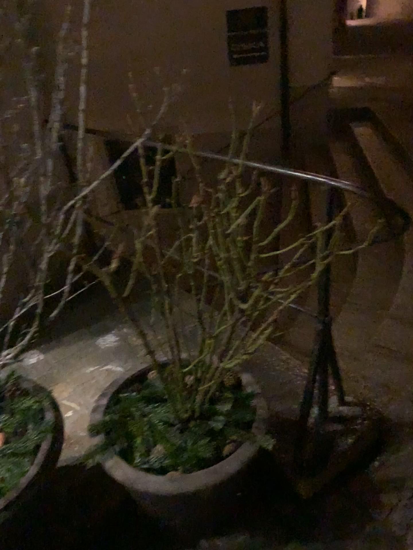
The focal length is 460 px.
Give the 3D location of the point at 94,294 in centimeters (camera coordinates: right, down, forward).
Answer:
(-60, 14, 248)

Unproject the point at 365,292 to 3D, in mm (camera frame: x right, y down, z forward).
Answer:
(1082, 157, 3096)

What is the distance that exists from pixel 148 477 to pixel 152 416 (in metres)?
0.17

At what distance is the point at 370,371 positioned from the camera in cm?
221

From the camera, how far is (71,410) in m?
1.51

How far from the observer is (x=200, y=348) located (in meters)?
1.17

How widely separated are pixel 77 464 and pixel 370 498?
912 mm

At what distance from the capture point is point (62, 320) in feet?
7.52

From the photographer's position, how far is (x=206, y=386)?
1.24 metres

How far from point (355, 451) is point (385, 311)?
1251mm

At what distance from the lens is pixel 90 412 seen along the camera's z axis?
5.65ft

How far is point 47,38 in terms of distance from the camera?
100cm

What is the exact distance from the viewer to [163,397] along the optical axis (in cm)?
132

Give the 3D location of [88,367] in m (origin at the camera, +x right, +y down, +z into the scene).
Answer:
(-0.51, 0.43, 2.00)

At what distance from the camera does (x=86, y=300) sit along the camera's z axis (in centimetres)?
244

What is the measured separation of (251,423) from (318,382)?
46 cm
